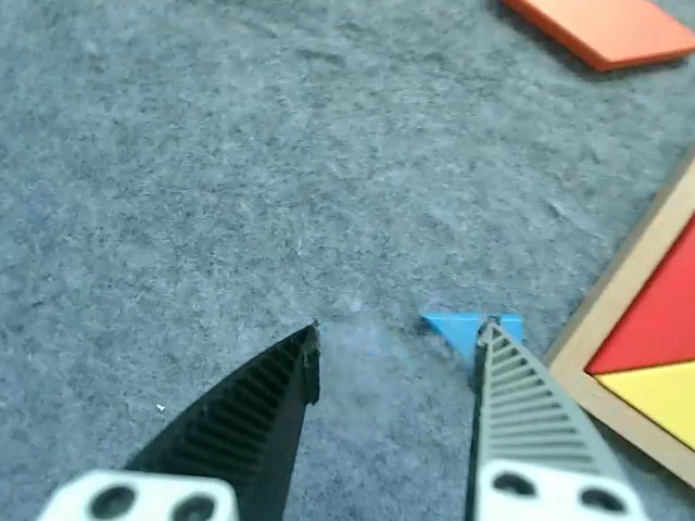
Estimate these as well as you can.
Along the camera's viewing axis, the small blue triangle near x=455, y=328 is 17.3 cm out.
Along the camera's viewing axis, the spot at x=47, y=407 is 18.5 cm out.
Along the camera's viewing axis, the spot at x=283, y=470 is 10.1 cm out.
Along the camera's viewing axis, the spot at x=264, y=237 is 18.1 cm out.
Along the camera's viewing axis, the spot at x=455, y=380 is 17.6 cm out.
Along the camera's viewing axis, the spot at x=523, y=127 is 17.6 cm out.
